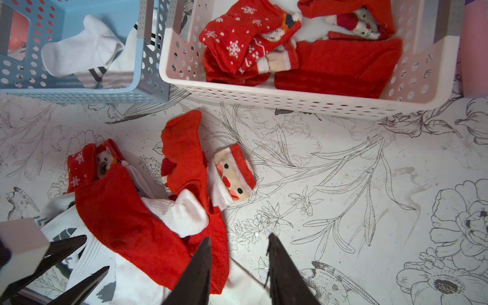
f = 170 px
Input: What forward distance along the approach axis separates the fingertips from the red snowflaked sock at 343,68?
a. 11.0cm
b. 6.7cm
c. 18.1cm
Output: c. 18.1cm
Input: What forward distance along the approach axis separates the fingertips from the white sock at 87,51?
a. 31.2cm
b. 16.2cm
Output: a. 31.2cm
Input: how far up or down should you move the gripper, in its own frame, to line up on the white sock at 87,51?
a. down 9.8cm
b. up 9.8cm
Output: b. up 9.8cm
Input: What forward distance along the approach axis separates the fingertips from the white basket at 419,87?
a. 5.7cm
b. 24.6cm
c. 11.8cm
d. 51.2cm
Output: c. 11.8cm
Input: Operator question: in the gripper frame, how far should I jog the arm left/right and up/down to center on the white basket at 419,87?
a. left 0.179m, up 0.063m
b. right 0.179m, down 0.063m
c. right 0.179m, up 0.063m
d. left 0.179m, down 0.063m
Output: c. right 0.179m, up 0.063m
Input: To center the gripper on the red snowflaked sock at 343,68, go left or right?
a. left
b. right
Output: b. right
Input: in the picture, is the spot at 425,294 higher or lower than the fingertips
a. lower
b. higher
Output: a. lower
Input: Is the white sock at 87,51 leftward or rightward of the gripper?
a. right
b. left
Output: b. left
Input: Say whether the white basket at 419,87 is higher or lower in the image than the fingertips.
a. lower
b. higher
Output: b. higher
